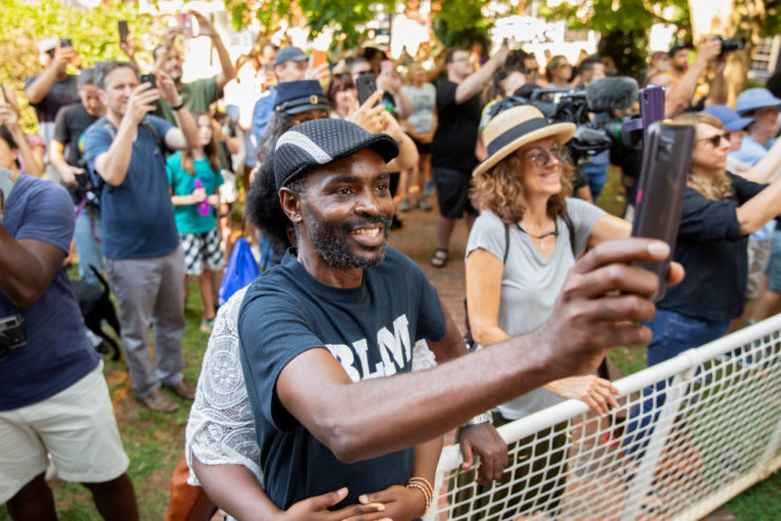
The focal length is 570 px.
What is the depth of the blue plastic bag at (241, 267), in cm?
248.6
